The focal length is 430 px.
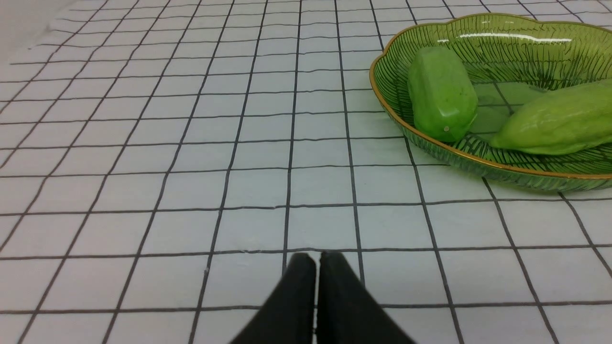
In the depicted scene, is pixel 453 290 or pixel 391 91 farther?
pixel 391 91

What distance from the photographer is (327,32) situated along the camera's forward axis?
50.8 cm

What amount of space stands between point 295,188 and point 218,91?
6.25 inches

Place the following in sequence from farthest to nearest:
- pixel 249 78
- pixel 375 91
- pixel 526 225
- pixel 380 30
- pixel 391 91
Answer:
pixel 380 30, pixel 249 78, pixel 391 91, pixel 375 91, pixel 526 225

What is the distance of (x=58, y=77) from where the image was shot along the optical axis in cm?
45.0

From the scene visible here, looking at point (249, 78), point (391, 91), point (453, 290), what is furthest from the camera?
point (249, 78)

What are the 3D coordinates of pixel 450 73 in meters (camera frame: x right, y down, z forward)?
(0.110, -0.081, 0.335)

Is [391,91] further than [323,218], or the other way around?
[391,91]

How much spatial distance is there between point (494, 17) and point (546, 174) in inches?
8.99

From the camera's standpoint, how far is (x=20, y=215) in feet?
0.993

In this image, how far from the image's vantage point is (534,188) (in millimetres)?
295

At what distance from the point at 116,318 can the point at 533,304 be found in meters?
0.228

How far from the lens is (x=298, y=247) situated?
10.67 inches

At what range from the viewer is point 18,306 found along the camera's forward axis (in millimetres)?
247

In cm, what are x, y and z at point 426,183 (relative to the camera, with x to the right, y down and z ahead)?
(8.5, 0.5, 31.0)

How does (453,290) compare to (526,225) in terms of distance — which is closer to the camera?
(453,290)

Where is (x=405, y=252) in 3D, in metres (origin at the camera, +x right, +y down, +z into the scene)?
(0.060, 0.046, 0.265)

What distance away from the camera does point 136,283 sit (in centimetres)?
25.6

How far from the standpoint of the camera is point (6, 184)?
0.327 metres

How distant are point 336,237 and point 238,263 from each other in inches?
2.48

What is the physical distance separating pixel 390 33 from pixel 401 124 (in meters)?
0.232

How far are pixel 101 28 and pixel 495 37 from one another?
18.03 inches

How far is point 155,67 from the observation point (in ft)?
1.504
